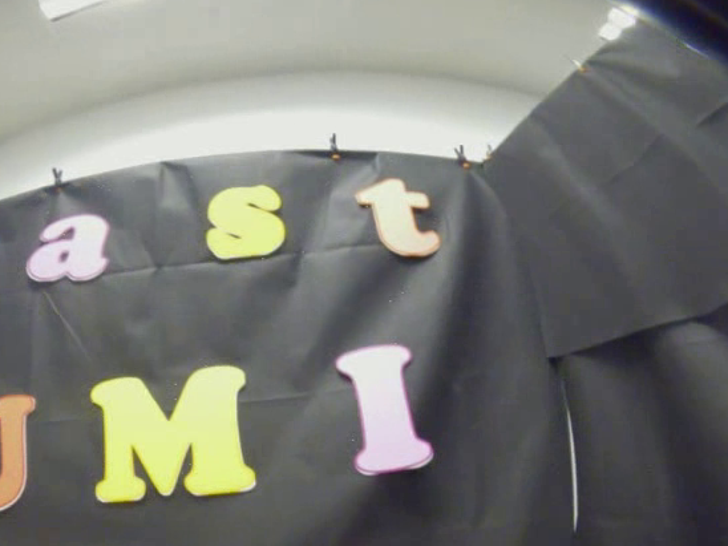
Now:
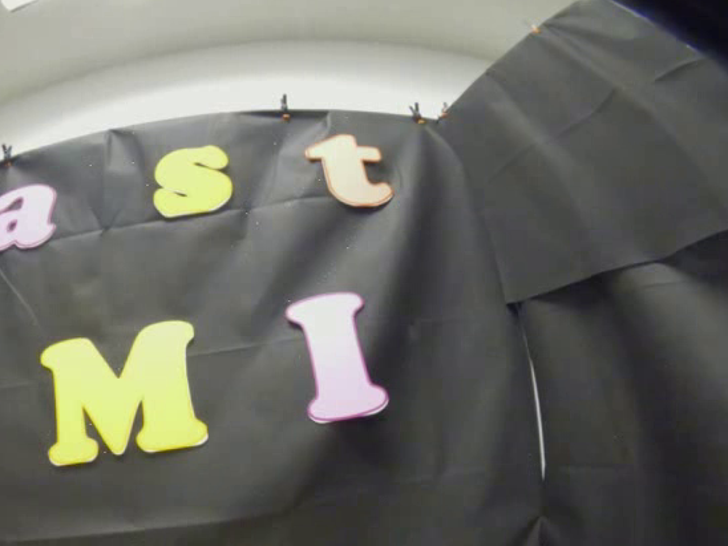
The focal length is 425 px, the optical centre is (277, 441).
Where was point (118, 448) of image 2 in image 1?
[166, 489]
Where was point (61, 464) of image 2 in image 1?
[108, 500]
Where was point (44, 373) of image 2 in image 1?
[94, 410]
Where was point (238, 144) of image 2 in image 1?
[289, 184]
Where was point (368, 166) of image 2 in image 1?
[417, 213]
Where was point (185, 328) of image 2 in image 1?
[236, 374]
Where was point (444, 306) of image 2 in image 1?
[488, 358]
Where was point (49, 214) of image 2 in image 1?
[102, 247]
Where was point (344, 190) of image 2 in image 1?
[394, 239]
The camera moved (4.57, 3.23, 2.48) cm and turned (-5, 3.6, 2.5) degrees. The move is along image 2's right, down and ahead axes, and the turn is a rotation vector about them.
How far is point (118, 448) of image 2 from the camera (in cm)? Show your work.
Same point in image 1: (166, 489)
Lens distortion: too large to triangulate
Depth ≈ 86.4 cm
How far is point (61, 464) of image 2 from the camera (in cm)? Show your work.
Same point in image 1: (108, 500)
Lens distortion: too large to triangulate
Depth ≈ 84.1 cm
